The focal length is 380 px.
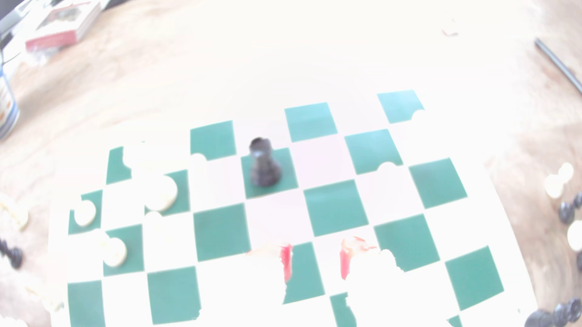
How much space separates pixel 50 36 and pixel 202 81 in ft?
0.914

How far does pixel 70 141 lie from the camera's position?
0.279 metres

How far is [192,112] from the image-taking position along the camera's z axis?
0.290m

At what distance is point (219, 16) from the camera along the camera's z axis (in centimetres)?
37.4

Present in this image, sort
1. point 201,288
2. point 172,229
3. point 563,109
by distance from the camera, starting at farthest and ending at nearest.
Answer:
point 563,109 > point 172,229 > point 201,288

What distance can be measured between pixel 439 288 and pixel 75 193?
27.6cm

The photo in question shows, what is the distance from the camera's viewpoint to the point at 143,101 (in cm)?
30.0

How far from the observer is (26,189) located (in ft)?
0.822

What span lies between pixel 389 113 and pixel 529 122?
0.449ft

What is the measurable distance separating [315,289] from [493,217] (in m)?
0.130

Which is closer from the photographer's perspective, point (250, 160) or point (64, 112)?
point (250, 160)

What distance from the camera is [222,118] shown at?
0.283 metres

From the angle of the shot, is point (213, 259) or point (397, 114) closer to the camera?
point (213, 259)

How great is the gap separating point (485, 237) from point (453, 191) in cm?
4.1

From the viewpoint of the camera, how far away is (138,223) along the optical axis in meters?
0.233

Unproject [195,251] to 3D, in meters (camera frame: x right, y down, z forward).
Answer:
(-0.069, 0.050, 0.221)

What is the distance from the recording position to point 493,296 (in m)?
0.196

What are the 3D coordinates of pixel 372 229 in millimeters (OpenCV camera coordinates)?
(41, 36, 228)

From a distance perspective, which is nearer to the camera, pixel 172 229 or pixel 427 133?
pixel 172 229

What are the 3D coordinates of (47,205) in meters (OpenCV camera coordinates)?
(-0.218, 0.029, 0.241)

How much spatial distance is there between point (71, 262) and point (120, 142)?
11.1 centimetres

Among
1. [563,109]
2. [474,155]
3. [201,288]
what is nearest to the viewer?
[201,288]

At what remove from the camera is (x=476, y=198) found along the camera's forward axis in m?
0.237
